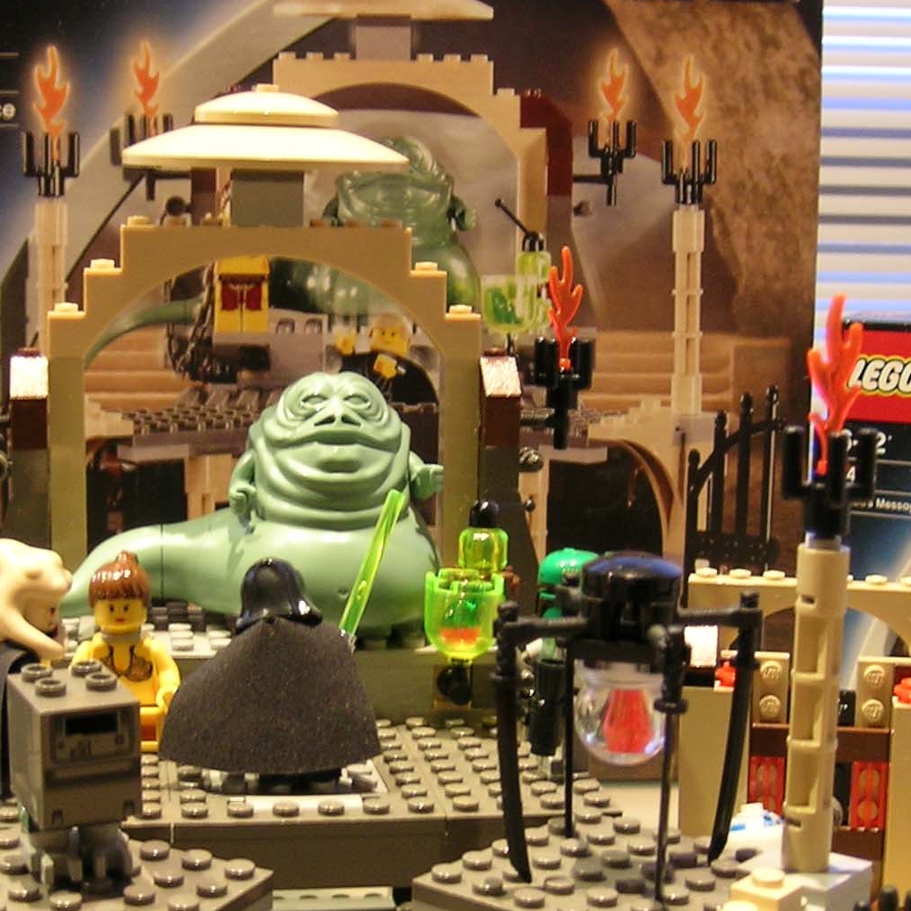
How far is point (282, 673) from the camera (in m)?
0.333
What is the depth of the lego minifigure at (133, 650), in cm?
36.4
